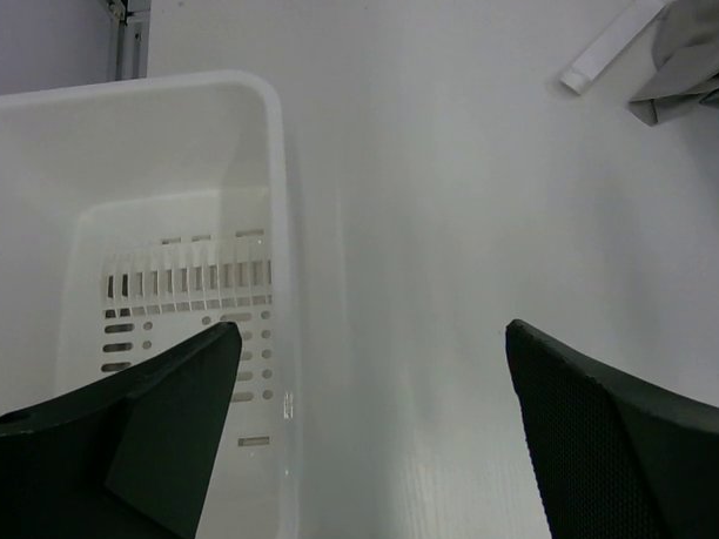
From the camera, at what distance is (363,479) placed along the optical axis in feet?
1.352

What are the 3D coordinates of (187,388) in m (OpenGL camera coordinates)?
(-0.041, -0.028, -0.109)

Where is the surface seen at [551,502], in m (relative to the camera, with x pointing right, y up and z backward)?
(0.047, -0.057, -0.110)

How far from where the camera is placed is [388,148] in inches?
19.85

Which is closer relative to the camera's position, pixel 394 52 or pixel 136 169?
pixel 136 169

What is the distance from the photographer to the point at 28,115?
35.4 centimetres

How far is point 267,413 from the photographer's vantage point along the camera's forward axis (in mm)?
412

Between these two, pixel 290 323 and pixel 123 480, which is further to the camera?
pixel 290 323

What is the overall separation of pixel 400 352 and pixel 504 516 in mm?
169

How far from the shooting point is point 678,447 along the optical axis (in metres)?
0.063

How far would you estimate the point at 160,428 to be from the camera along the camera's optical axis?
0.315 ft

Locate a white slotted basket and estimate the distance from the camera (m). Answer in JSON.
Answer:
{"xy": [271, 168], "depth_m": 0.313}

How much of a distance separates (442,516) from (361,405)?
0.390 ft

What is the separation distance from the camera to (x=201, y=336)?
0.424ft

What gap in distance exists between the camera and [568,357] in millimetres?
107

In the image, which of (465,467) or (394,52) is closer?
(465,467)

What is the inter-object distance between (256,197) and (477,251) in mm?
231

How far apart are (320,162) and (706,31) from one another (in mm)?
422

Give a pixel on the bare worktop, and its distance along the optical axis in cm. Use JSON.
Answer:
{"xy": [455, 168], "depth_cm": 49.2}
